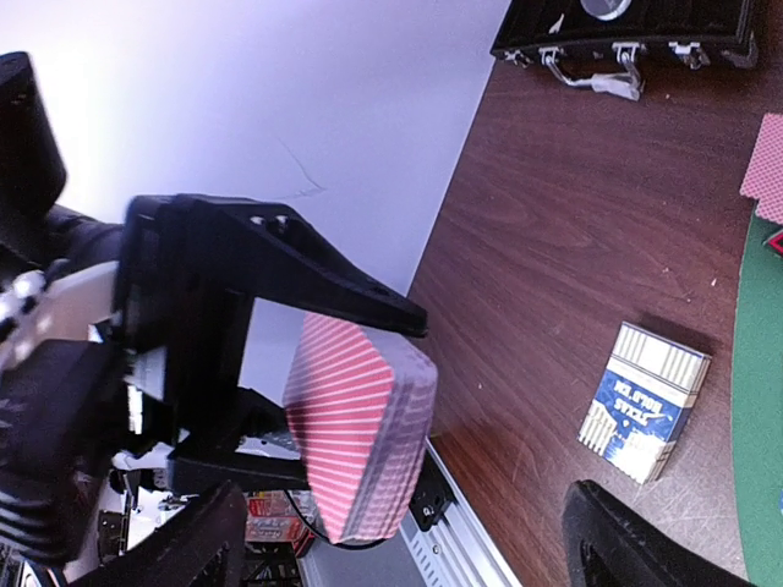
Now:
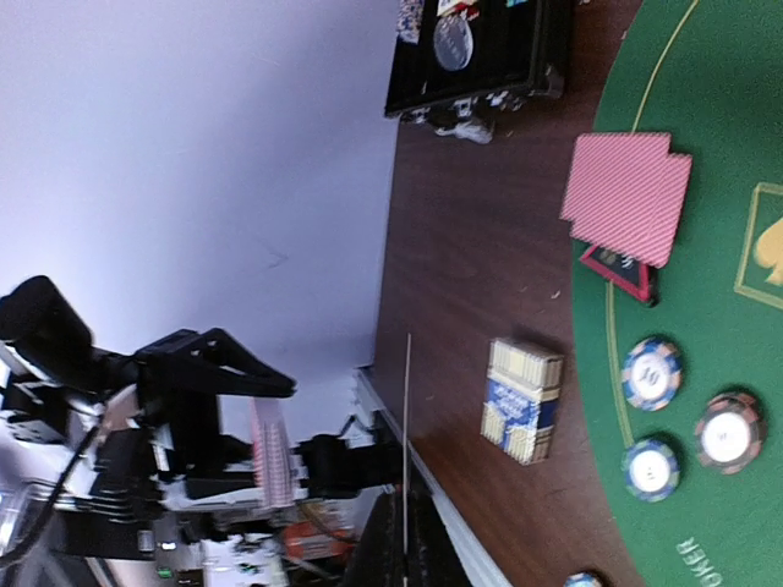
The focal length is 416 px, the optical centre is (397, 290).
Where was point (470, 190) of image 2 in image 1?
[598, 148]
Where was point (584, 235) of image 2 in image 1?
[774, 217]
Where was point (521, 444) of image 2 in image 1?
[640, 457]
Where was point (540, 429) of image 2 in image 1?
[668, 442]
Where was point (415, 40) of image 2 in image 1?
out of view
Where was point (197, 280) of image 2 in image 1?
[209, 188]
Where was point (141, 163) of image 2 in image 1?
[183, 32]
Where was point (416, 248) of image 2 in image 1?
[496, 207]
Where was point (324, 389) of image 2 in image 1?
hidden
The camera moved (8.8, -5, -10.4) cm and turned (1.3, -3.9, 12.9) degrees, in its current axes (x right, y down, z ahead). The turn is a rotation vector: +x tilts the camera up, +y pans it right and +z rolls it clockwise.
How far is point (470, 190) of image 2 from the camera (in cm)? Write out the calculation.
Match in image 1: (598, 148)
Lens distortion: too large to triangulate
Depth ≈ 40.8 cm
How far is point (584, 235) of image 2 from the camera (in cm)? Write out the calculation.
Match in image 1: (774, 217)
Lens distortion: too large to triangulate
Depth ≈ 26.0 cm
